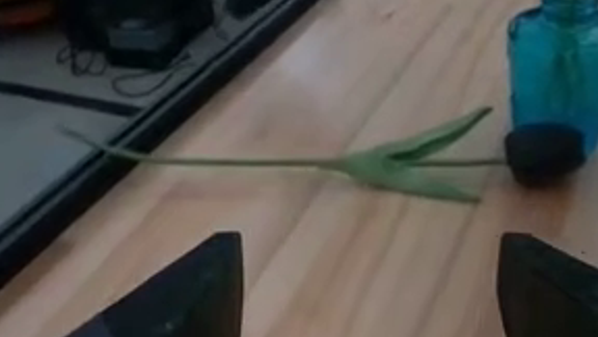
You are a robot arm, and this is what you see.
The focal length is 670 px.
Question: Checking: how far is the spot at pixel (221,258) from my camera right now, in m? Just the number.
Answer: 0.094

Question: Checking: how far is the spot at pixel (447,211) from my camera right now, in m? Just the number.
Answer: 0.392

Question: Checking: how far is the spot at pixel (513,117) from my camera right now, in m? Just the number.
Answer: 0.424

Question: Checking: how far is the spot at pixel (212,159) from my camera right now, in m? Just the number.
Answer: 0.458

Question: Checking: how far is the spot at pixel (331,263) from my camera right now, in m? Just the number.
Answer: 0.368

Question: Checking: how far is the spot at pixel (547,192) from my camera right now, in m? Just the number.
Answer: 0.395

